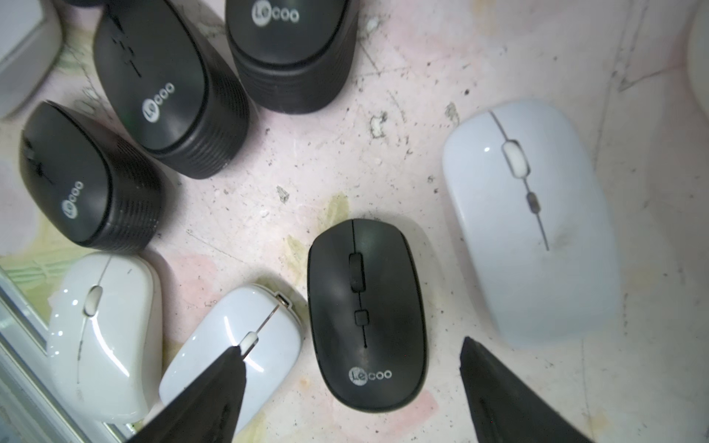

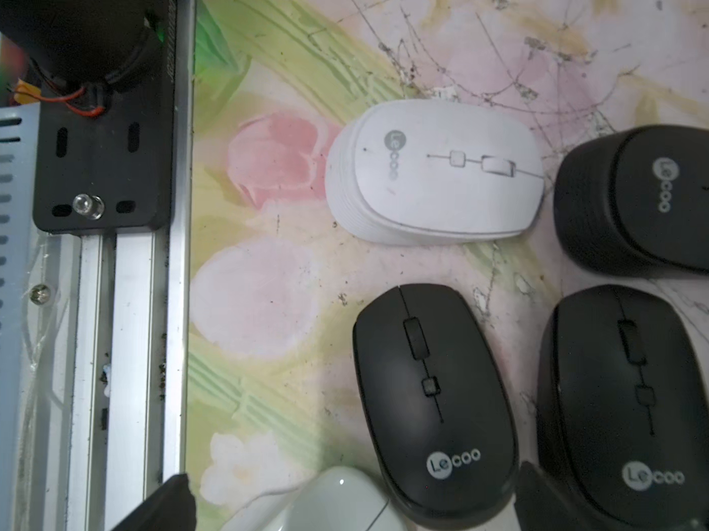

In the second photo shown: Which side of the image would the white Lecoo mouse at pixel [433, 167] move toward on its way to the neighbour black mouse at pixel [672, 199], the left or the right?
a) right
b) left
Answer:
a
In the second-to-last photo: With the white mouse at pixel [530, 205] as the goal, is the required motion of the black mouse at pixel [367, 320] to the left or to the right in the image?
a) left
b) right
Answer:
b
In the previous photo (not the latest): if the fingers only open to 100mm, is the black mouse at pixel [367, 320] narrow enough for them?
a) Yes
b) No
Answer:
a
